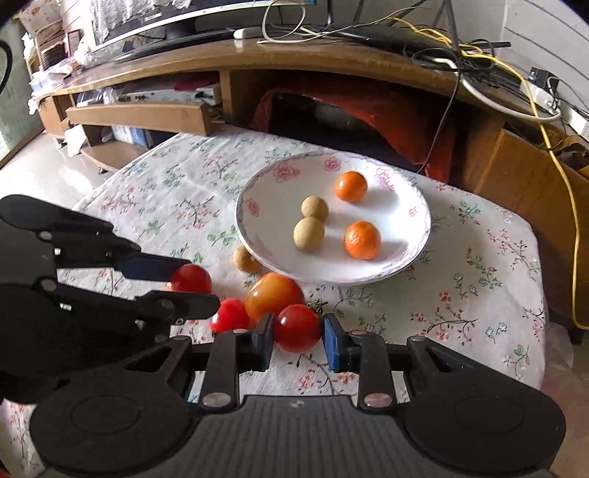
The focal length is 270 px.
| nearest to cam (the small tomato located at x=230, y=315|the spot at pixel x=334, y=275) | small tomato located at x=230, y=315 |
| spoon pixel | Not visible. |
